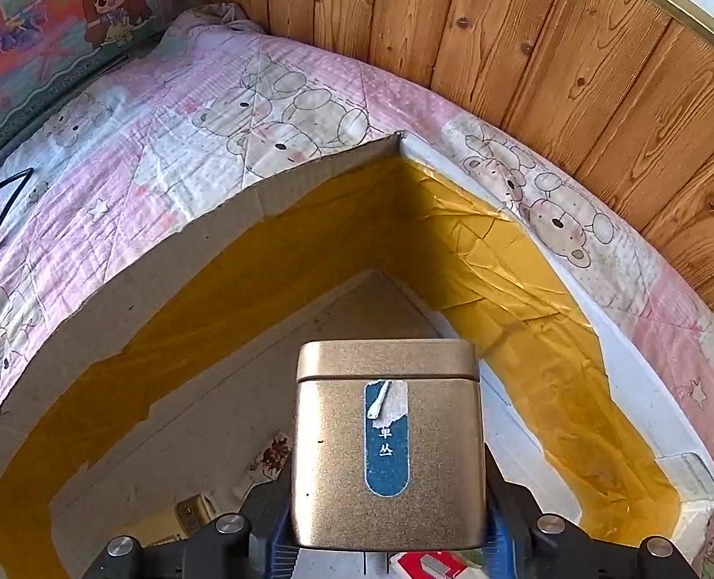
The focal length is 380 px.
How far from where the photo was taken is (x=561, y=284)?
0.132 metres

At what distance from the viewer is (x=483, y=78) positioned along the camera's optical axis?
0.329 meters

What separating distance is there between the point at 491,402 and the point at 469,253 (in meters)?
0.104

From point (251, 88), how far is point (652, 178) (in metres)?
0.411

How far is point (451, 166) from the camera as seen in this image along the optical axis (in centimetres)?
15.3

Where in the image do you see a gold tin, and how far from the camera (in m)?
(387,447), 0.079 m

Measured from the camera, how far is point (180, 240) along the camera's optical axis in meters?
0.134

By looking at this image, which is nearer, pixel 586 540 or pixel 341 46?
pixel 586 540

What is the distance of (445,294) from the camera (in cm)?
20.7

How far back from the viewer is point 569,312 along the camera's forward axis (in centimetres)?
13.4

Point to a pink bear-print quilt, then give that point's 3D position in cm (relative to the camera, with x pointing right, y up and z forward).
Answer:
[191, 112], at (-17.8, 19.7, 35.6)

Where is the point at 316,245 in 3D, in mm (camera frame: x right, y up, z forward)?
(-21, 23, 195)

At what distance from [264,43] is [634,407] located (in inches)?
20.32

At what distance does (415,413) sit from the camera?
8.2 cm

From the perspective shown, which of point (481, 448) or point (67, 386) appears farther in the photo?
point (67, 386)

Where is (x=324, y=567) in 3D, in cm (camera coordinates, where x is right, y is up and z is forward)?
(-2.1, -15.2, 17.1)

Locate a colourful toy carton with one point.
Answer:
(17, 50)

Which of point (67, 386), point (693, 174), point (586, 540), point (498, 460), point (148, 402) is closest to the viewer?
point (586, 540)

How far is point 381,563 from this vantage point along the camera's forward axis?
173 millimetres

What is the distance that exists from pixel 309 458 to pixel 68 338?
10.9 cm
